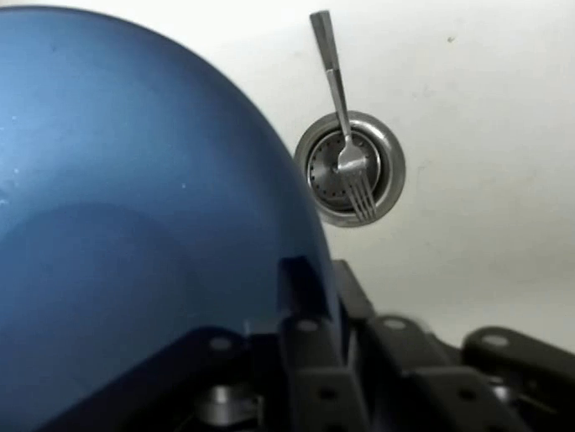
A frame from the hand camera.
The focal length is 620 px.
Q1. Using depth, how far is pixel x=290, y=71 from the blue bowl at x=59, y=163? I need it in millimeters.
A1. approx. 422 millimeters

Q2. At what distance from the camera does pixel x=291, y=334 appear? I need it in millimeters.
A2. approx. 126 millimeters

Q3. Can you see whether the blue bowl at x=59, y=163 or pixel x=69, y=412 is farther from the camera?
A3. the blue bowl at x=59, y=163

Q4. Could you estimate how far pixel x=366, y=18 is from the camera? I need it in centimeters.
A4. approx. 61.5 centimeters

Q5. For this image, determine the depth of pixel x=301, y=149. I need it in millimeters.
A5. approx. 605 millimeters

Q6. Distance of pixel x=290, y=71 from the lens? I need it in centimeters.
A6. approx. 59.9 centimeters

